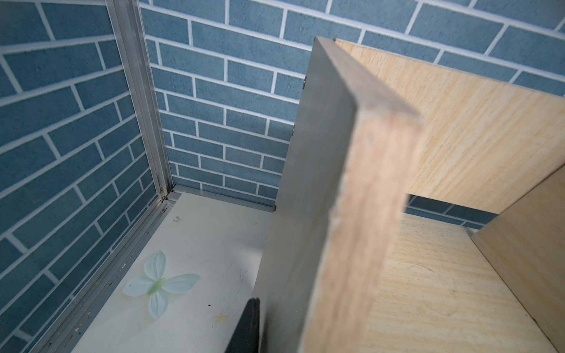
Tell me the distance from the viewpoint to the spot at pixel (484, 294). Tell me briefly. Around 153 millimetres.
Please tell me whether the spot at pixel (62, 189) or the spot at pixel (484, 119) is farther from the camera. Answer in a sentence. The more distant is the spot at pixel (62, 189).
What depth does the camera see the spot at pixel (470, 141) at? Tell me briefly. Depth: 151 millimetres.
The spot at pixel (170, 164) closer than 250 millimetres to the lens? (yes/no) No
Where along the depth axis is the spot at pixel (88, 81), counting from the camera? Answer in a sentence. The camera is 297 millimetres from the spot at pixel (88, 81).
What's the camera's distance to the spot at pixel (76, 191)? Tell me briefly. Depth: 314 millimetres.
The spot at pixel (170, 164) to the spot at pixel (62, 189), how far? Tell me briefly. 231 millimetres
